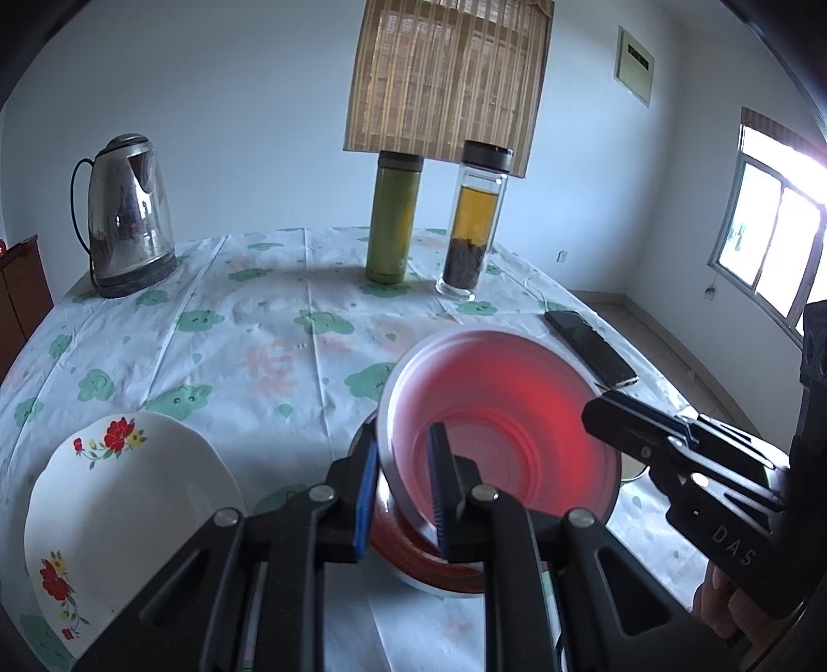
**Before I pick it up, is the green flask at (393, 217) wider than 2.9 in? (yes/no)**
no

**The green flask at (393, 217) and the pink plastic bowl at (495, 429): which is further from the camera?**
That would be the green flask.

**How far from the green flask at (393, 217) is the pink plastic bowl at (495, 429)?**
Around 0.322 m.

